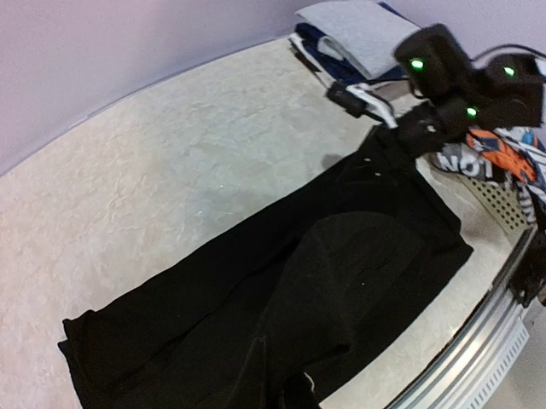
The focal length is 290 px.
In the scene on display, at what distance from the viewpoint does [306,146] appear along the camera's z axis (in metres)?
0.49

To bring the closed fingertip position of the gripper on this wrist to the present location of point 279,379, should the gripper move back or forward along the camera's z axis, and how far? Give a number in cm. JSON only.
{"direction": "back", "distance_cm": 2.6}

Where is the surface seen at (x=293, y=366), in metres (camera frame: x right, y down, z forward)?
(0.006, 0.047, 0.072)

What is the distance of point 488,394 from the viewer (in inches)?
12.06

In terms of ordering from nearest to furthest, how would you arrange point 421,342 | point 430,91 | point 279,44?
1. point 430,91
2. point 421,342
3. point 279,44

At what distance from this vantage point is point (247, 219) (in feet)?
1.38

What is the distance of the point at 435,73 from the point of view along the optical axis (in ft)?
0.81

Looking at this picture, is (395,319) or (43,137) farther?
(43,137)

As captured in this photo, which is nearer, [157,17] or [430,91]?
[430,91]

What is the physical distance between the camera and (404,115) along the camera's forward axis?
1.026 feet

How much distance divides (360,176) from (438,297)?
236mm

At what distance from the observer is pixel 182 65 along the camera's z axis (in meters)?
0.57

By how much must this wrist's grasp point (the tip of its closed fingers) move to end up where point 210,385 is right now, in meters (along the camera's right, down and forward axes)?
(-0.075, 0.177, 0.212)

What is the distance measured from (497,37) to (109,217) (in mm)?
858

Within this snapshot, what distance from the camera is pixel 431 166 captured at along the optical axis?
496mm

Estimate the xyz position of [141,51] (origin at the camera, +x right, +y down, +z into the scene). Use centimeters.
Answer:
(-25.4, -29.1, 47.9)

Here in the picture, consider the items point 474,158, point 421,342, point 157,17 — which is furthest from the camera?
point 157,17

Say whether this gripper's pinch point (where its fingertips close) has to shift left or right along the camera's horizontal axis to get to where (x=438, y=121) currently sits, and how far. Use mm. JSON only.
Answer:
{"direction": "right", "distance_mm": 187}

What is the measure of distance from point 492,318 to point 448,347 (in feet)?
0.36

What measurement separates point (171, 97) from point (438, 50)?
47.3 centimetres

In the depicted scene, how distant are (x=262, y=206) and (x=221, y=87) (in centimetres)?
27.5

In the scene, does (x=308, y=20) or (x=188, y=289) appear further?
(x=308, y=20)

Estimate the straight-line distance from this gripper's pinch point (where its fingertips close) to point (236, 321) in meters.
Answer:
0.28

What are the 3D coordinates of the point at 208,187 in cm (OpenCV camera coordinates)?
(-9.7, -2.0, 44.5)

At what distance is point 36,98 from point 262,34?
0.52 metres

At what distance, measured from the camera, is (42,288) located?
0.35 metres

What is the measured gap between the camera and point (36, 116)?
0.42 metres
